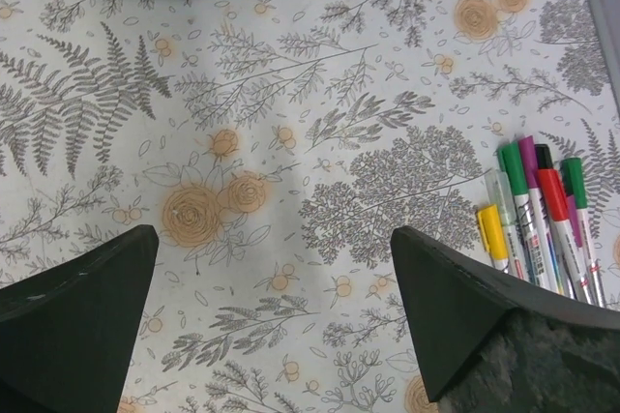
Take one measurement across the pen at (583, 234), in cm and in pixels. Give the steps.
True size: about 11.1 cm
Endpoints: (570, 157), (594, 294)
Apparent size = sqrt((594 - 570)^2 + (294 - 157)^2) = 139 px
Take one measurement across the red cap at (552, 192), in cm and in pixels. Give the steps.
True size: about 4.1 cm
Endpoints: (546, 169), (561, 220)
Apparent size = sqrt((561 - 546)^2 + (220 - 169)^2) = 53 px
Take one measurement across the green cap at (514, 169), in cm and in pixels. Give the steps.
True size: about 3.9 cm
Endpoints: (507, 145), (521, 193)
Apparent size = sqrt((521 - 507)^2 + (193 - 145)^2) = 50 px
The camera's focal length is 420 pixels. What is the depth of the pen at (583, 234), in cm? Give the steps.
Depth = focal length * true size / apparent size = 420 * 11.1 / 139 = 33.5 cm
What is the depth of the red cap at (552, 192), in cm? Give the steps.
Depth = focal length * true size / apparent size = 420 * 4.1 / 53 = 32.5 cm
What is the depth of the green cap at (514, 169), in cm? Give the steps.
Depth = focal length * true size / apparent size = 420 * 3.9 / 50 = 32.8 cm
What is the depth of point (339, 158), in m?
0.312
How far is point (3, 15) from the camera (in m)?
0.282
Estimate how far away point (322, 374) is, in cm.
29.5
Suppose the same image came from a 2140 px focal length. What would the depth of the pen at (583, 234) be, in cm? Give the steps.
Depth = focal length * true size / apparent size = 2140 * 11.1 / 139 = 170.9 cm
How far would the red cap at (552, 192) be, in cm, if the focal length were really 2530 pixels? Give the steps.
Depth = focal length * true size / apparent size = 2530 * 4.1 / 53 = 195.7 cm
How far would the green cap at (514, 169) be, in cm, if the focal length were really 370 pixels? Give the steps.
Depth = focal length * true size / apparent size = 370 * 3.9 / 50 = 28.9 cm
